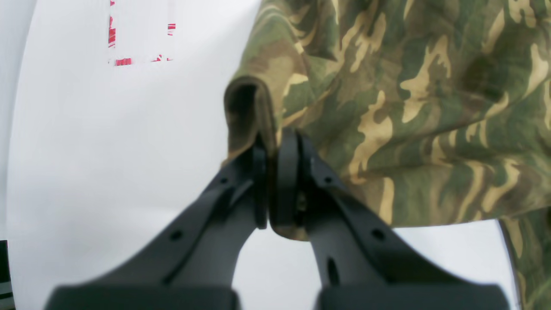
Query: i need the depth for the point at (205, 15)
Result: Depth: 26.6 cm.
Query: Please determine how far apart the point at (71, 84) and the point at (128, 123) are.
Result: Around 11.0 cm.
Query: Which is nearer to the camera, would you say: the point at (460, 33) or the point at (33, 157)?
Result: The closer one is the point at (460, 33).
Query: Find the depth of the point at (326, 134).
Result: The point at (326, 134) sits about 20.3 cm away.
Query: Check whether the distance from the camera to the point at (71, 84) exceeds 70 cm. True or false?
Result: false
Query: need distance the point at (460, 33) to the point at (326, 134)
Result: Around 15.1 cm, point to point.
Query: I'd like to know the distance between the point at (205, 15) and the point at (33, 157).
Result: I'd say 27.7 cm.
